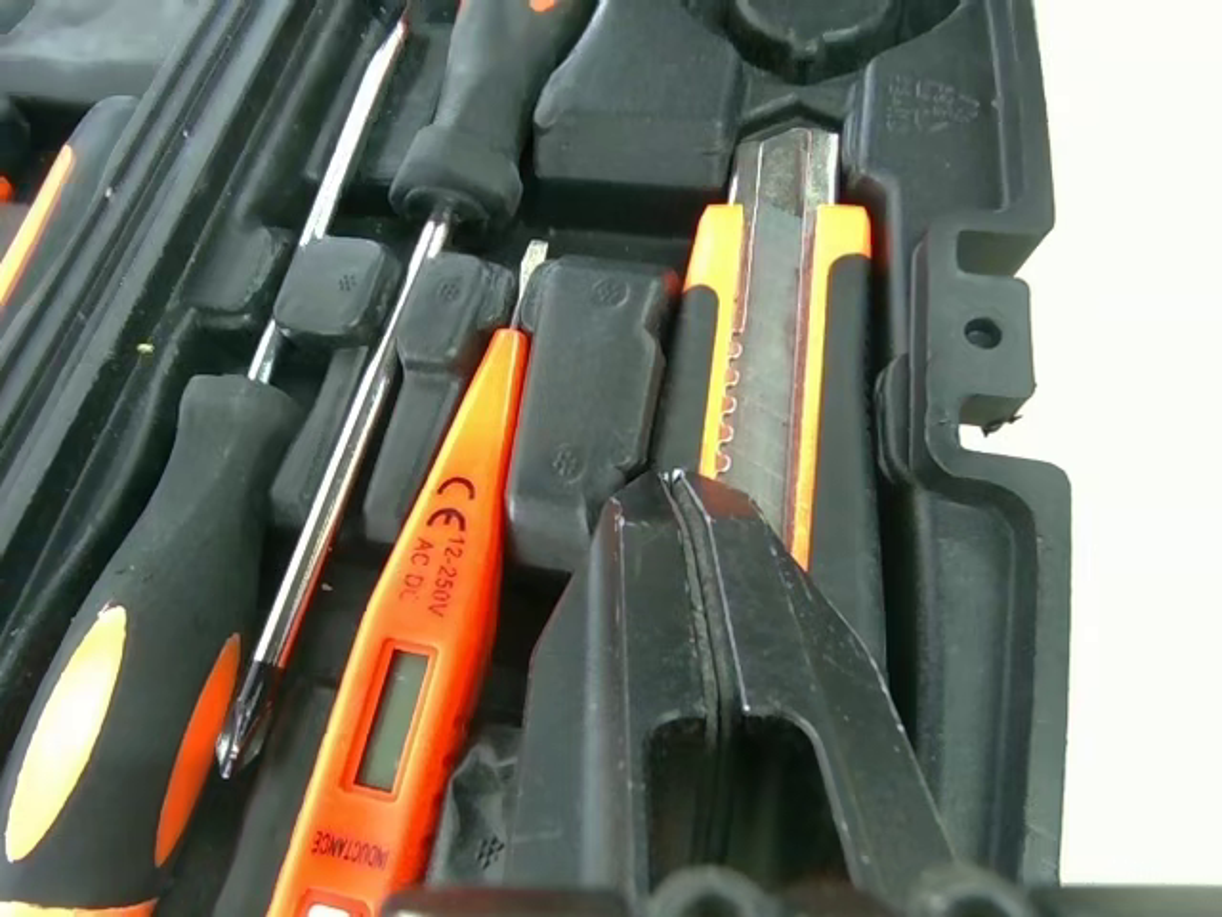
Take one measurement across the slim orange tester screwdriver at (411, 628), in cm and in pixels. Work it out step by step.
True size ≈ 1.8 cm
Edges: (363, 613), (491, 653)
Size in the image = √((491 - 363)² + (653 - 613)²) = 134 px
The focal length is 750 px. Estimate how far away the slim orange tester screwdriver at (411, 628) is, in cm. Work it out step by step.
Depth = focal length · true size / size in the image = 750 · 1.8 / 134 = 10.1 cm
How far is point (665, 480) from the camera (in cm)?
9.7
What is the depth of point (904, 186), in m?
0.12
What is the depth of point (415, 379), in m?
0.12
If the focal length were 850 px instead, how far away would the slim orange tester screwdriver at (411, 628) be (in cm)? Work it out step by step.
Depth = focal length · true size / size in the image = 850 · 1.8 / 134 = 11.4 cm
